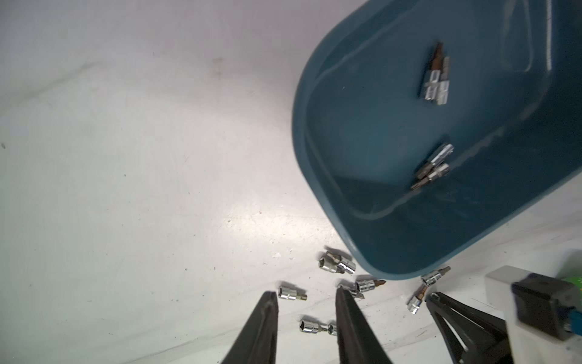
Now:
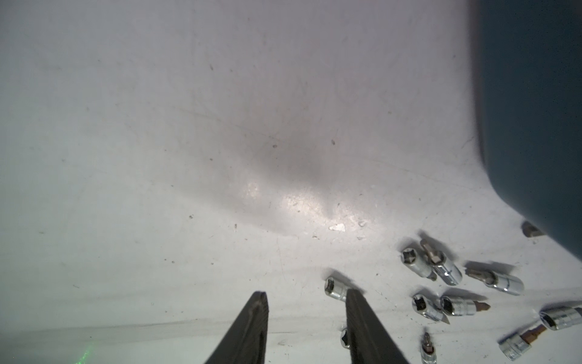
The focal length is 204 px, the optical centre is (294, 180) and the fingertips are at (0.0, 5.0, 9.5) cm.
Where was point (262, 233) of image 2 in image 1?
[231, 269]
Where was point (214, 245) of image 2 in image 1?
[203, 283]
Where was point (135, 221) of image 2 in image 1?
[151, 280]
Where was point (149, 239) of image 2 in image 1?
[160, 289]
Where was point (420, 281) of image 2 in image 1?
[336, 275]
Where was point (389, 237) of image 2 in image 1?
[308, 253]
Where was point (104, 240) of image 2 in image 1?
[131, 296]
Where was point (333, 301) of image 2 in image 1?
[288, 302]
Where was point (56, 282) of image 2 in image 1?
[97, 334]
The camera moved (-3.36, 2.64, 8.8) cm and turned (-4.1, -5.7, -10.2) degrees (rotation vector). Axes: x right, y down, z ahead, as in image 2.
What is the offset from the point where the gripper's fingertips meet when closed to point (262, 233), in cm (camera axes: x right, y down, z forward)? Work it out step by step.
Same point in image 1: (231, 269)
Lens distortion: small, but non-square pixels can throw off triangulation
Depth by eye ≈ 11.9 cm
Right of the camera ≈ -1.9 cm
Down from the camera ≈ 2.9 cm
From the fingertips = (right, down, depth) - fingertips = (-1.9, 2.9, 11.9) - (0.0, 5.0, 9.5) = (-1.9, -2.1, 2.4) cm
Would the fingertips close on that exact spot? no
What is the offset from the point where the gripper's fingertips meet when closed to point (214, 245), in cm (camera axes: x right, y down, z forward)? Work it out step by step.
Same point in image 1: (203, 283)
Lens distortion: small
Corrected for the turn = (203, 283) rotated by (4.1, 5.7, 10.2) degrees = (214, 247)
Parallax in y = 247 - 245 = 2 px, too small to triangulate
Depth by eye ≈ 12.1 cm
Right of the camera ≈ -4.8 cm
Down from the camera ≈ 3.6 cm
From the fingertips = (right, down, depth) - fingertips = (-4.8, 3.6, 12.1) - (0.0, 5.0, 9.5) = (-4.8, -1.4, 2.6) cm
Would the fingertips close on that exact spot? no
